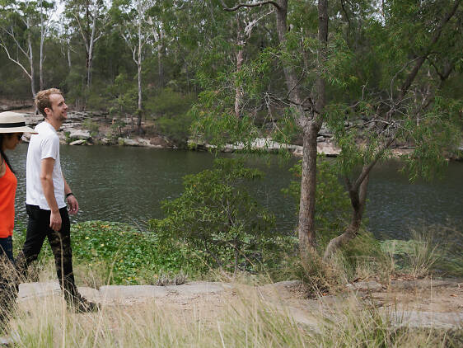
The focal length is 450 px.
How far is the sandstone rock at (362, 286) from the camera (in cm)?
443.8
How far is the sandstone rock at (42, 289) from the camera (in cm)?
403.5
